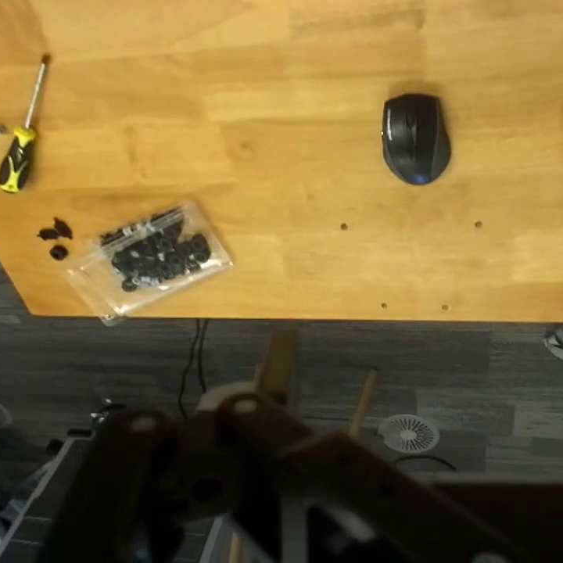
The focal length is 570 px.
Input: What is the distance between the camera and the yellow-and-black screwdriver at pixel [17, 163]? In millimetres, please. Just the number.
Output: 701
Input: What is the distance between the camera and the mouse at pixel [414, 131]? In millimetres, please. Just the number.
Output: 584
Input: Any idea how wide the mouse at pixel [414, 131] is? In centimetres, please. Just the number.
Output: 6.8
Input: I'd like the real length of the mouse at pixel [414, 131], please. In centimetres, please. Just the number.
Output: 9.8
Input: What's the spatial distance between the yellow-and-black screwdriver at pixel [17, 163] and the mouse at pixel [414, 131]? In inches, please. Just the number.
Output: 19.0
